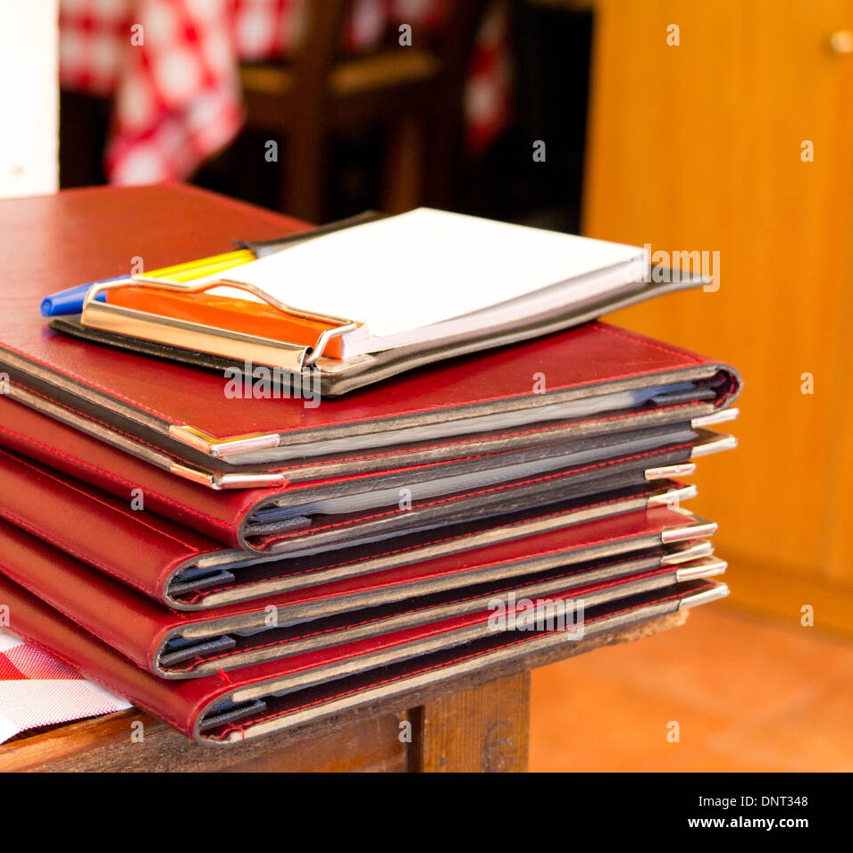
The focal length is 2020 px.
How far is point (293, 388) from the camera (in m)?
0.590
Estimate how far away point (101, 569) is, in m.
0.588
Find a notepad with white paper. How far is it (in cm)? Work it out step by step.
Location: (370, 296)
Endpoints: (54, 324), (690, 278)
Size in the image = √((690 - 54)² + (324 - 278)²) = 638 px
Physical size ≈ 20.3 cm
Distance from the camera = focal length × physical size / size in the image = 2020 × 20.3 / 638 = 64.3 cm
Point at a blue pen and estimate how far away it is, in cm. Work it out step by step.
Location: (74, 298)
Endpoints: (39, 313), (129, 276)
Size in the image = √((129 - 39)² + (313 - 276)²) = 97 px
Physical size ≈ 3.2 cm
Distance from the camera = focal length × physical size / size in the image = 2020 × 3.2 / 97 = 66.6 cm
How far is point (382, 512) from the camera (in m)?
0.586
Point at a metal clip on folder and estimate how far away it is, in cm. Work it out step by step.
Location: (209, 333)
Endpoints: (83, 305), (350, 330)
Size in the image = √((350 - 83)² + (330 - 305)²) = 268 px
Physical size ≈ 8.2 cm
Distance from the camera = focal length × physical size / size in the image = 2020 × 8.2 / 268 = 61.8 cm
